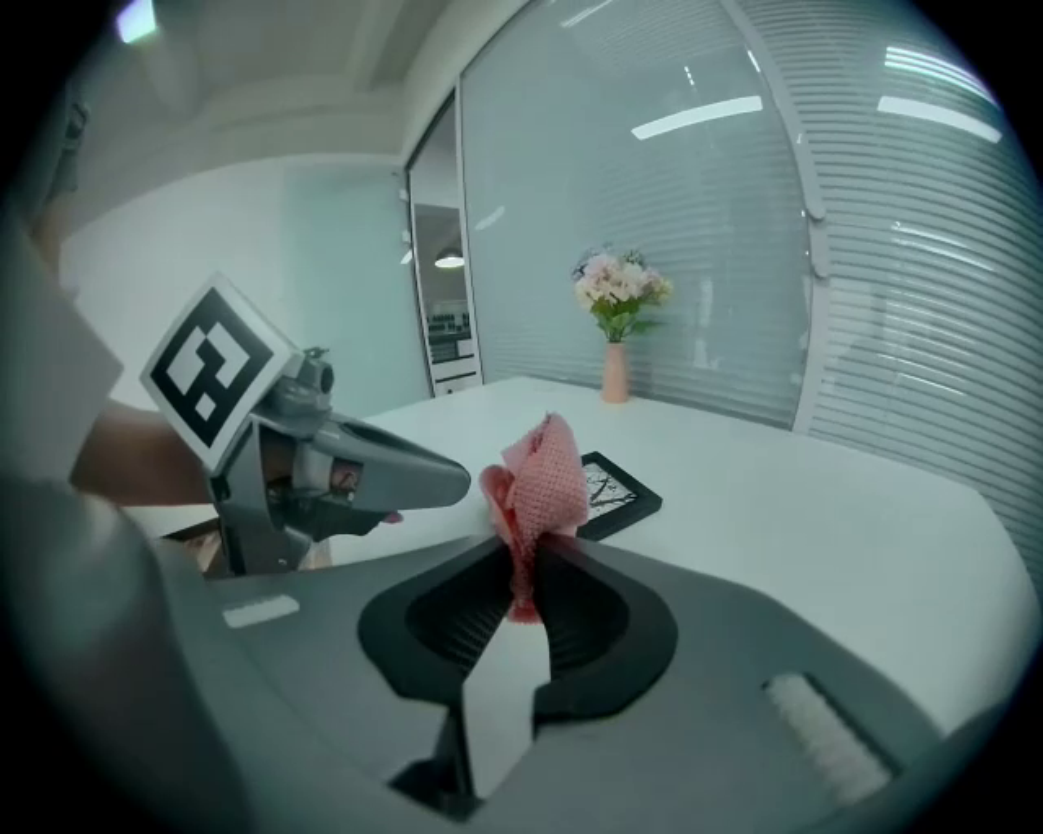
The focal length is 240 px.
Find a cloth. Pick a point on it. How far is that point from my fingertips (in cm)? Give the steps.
Where the fingertips would meet: at (509, 525), depth ≈ 10.7 cm
Cloth: at (536, 481), depth ≈ 10.5 cm
Forward = object depth − fingertip depth = 10.5 − 10.7 = -0.2 cm
Right of the fingertips ≈ 1.2 cm
Down from the fingertips ≈ -2.1 cm
Straight-line distance = √(forward² + right² + down²) = √((-0.2)² + 1.2² + (-2.1)²) = 2.4 cm
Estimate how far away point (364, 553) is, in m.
0.19
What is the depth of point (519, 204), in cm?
66.4
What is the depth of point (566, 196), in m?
0.53
